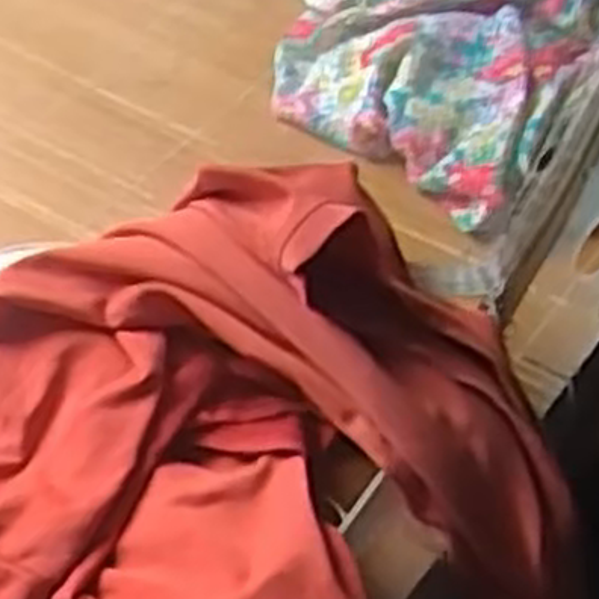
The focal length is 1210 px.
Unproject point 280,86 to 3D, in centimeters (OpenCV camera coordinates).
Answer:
(-1.3, -13.8, 80.1)

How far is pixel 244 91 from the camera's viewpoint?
802 millimetres

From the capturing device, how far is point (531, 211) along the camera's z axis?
0.610 metres

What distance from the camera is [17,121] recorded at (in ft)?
2.496

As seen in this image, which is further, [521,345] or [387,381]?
[521,345]

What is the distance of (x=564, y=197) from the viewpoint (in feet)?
2.076

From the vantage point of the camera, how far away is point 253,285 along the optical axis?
55.8cm

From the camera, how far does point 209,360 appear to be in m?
0.588

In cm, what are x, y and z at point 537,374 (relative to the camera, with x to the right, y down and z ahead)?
(12.6, 4.0, 65.6)

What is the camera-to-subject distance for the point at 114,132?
2.490 ft

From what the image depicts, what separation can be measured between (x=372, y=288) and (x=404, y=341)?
0.029 metres

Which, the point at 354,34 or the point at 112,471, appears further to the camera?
the point at 354,34

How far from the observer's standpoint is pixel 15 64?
0.802m

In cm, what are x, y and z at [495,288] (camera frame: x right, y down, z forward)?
(9.5, -0.5, 60.2)

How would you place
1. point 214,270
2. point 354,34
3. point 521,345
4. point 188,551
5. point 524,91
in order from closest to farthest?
1. point 188,551
2. point 214,270
3. point 521,345
4. point 524,91
5. point 354,34

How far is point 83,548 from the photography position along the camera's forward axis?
20.08 inches

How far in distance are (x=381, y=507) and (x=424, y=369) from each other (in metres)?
0.066

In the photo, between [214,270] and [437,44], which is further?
[437,44]

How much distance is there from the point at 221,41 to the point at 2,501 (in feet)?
1.409

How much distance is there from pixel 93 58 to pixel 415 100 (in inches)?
8.78

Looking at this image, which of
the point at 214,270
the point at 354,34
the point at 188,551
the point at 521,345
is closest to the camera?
the point at 188,551

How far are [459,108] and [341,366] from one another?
10.09 inches

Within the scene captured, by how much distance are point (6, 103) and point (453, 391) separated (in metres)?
0.372
